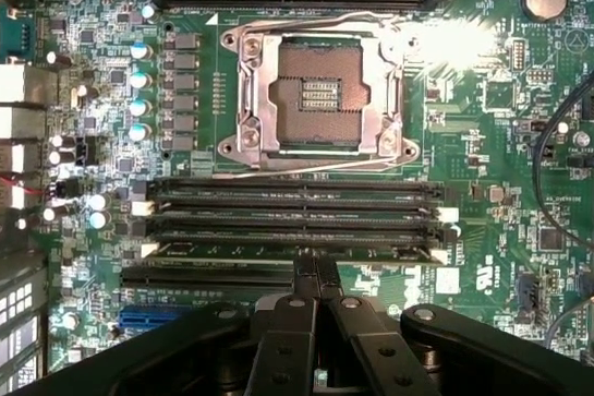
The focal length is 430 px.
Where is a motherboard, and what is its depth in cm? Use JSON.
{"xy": [282, 87], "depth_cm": 21.8}
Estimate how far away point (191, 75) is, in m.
0.21
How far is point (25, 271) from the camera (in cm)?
20.9
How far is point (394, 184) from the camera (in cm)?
21.7
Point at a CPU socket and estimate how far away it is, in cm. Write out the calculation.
Pixel: (319, 80)
Opposite edges: (239, 91), (401, 91)
Size in pixels = 401 - 239 = 162 px
Physical size ~ 8.1 cm
Distance from the camera = focal length * physical size / size in pixels = 430 * 8.1 / 162 = 21.5 cm
